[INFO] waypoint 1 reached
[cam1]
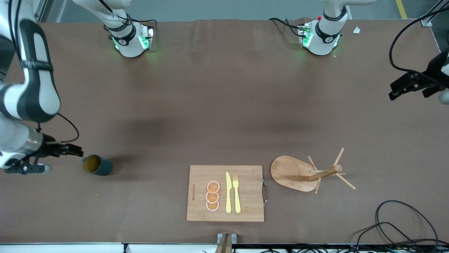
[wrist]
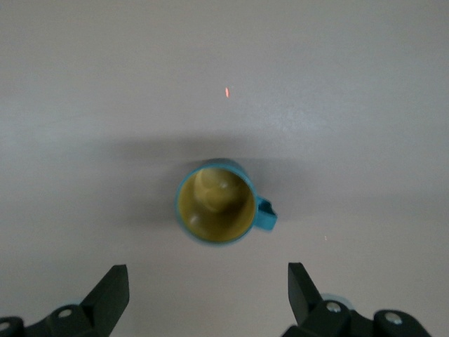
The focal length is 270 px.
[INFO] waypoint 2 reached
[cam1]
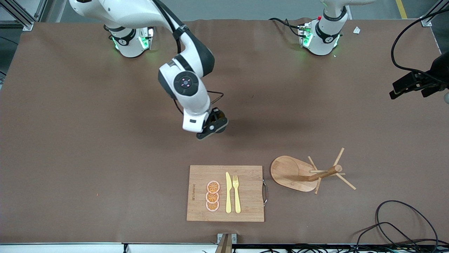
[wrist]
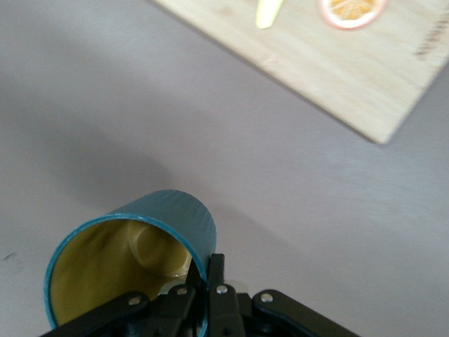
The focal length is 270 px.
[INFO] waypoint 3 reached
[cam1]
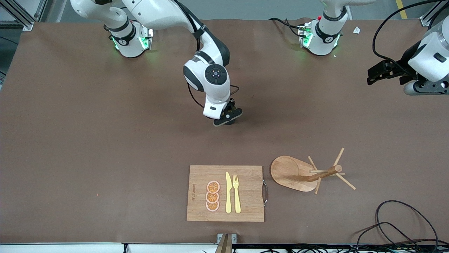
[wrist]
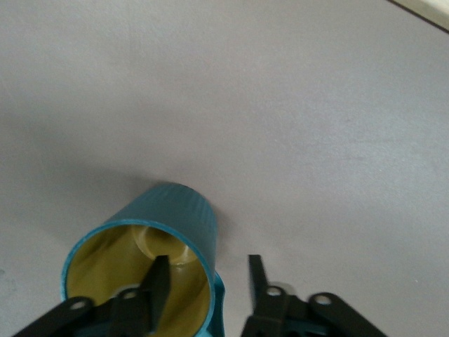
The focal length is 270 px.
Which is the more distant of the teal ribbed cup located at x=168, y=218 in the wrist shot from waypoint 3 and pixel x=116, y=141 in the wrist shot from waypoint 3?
Pixel x=116, y=141 in the wrist shot from waypoint 3
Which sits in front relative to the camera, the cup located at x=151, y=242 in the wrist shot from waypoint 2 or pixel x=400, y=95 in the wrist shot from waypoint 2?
The cup located at x=151, y=242 in the wrist shot from waypoint 2
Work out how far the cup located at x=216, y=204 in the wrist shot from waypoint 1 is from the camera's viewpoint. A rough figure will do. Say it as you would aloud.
Thirty-six centimetres
